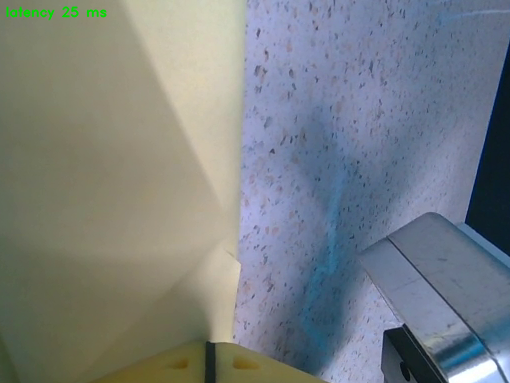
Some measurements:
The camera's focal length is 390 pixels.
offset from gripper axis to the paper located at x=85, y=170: Left: 1.9 cm; up: 5.2 cm
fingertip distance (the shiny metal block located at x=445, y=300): 5.3 cm
